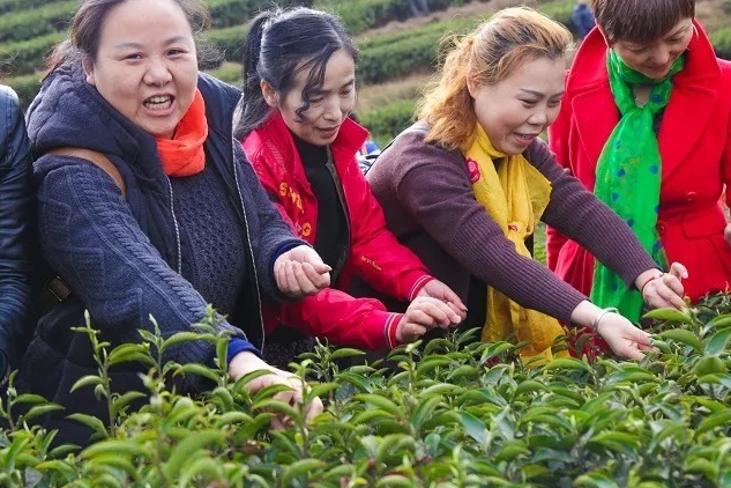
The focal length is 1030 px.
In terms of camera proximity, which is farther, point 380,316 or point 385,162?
point 385,162

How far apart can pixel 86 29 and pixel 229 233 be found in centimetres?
55

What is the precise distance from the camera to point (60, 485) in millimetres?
1369

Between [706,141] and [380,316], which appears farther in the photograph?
[706,141]

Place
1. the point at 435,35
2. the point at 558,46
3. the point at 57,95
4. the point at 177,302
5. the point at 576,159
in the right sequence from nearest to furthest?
the point at 177,302
the point at 57,95
the point at 558,46
the point at 576,159
the point at 435,35

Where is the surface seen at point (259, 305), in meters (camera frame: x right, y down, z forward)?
(-0.24, 0.14, 2.36)

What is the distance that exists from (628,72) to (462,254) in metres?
0.75

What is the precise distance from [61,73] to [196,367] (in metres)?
1.05

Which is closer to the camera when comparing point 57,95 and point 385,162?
point 57,95

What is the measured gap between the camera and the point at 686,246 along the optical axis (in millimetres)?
2999

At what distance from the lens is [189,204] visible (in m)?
2.25

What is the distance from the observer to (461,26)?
11.8 feet

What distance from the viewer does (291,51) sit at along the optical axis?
2.71m

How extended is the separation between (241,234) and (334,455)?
3.22 ft

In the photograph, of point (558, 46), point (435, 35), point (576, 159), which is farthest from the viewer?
point (435, 35)

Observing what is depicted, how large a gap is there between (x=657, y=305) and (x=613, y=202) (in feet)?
1.56

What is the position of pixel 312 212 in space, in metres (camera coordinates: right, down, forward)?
(-0.14, -0.09, 2.76)

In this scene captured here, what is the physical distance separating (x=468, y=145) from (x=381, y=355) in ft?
2.01

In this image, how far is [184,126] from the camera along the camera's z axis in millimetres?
2262

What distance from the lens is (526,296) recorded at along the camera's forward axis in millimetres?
2598

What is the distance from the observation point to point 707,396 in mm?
1737

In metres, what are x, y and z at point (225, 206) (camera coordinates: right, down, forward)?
(-0.32, -0.08, 2.31)

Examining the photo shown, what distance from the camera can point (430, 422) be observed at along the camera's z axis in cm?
151
